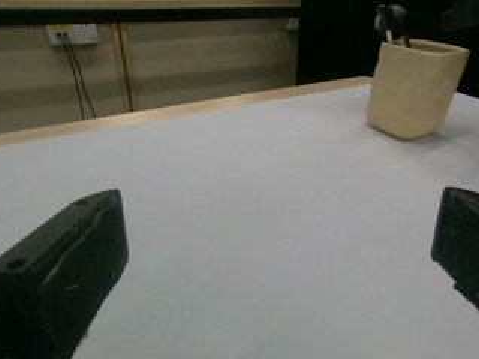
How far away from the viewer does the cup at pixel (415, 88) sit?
37.9 centimeters
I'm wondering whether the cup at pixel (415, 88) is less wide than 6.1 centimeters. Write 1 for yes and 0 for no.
0
